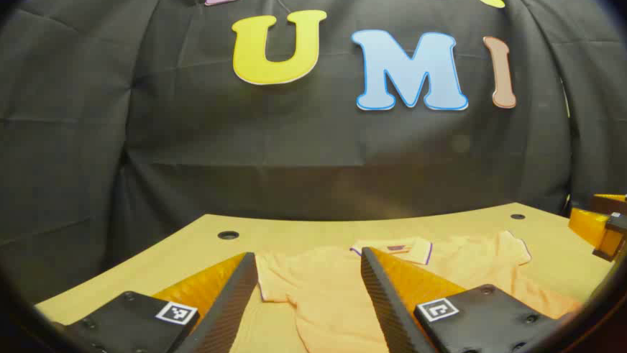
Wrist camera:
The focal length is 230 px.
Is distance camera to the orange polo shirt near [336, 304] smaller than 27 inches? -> Yes
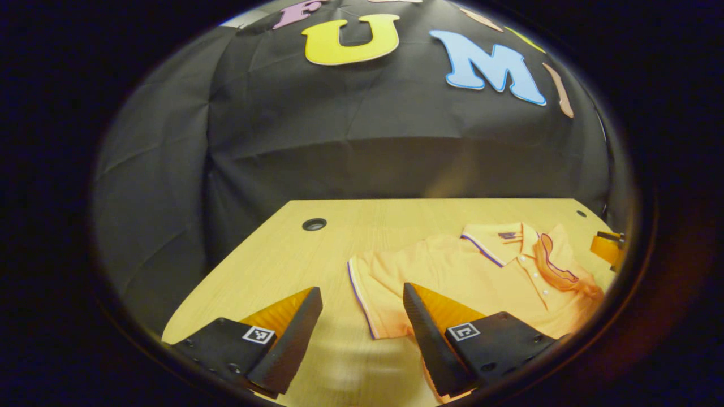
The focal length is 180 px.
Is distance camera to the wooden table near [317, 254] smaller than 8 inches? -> No
